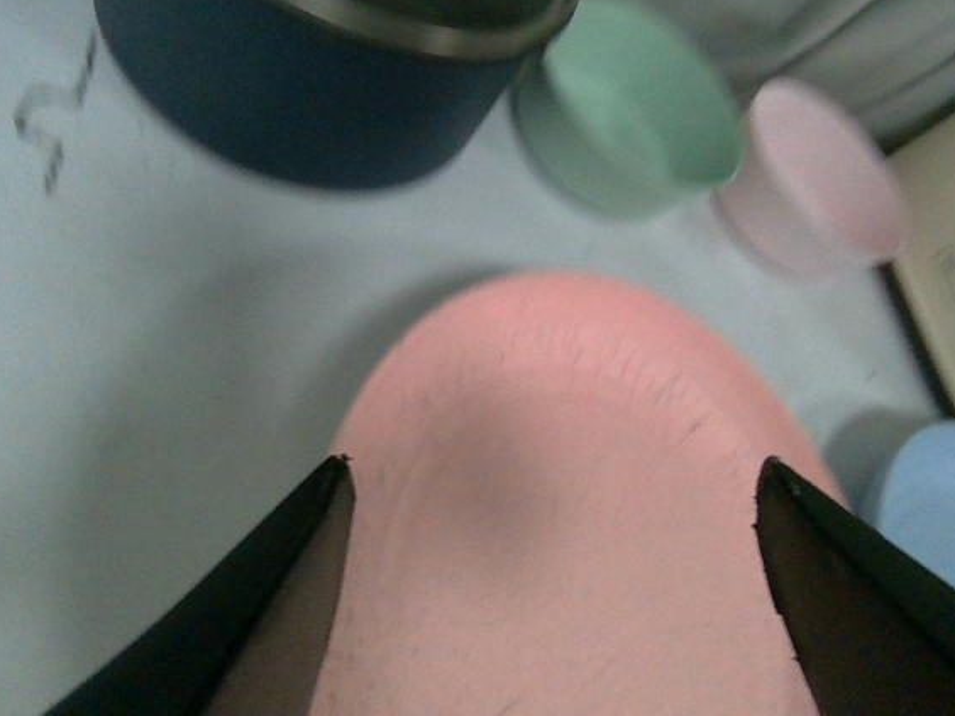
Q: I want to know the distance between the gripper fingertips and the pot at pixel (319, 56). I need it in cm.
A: 14.3
